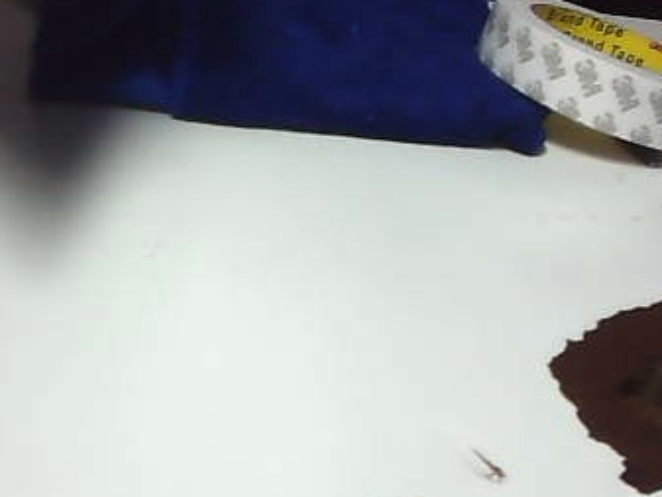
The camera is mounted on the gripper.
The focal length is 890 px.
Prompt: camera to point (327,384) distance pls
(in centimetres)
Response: 21.9 centimeters

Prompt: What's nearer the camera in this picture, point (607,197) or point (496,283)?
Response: Point (496,283)

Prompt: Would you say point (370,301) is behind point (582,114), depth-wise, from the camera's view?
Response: No

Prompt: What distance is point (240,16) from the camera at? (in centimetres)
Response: 40.1 centimeters

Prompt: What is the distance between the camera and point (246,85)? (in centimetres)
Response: 34.9 centimeters

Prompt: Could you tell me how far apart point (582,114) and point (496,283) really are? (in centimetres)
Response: 11.7 centimeters

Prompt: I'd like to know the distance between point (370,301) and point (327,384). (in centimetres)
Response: 3.9 centimeters

